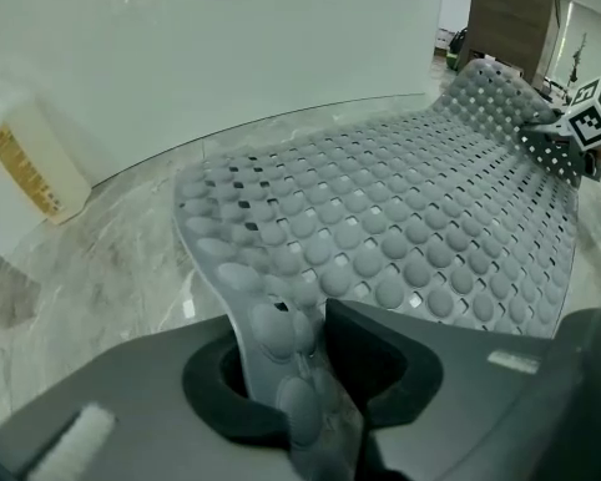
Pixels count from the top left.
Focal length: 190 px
the point at (316, 107) further than 20 centimetres from cam
Answer yes or no. Answer: Yes
Any idea how far the point at (316, 126) is from the point at (448, 287)? Say it as you would aloud. Answer: Twenty-nine centimetres
From this vantage point, how far off is the point at (347, 290)? Say it as you would aloud. Answer: Eleven centimetres
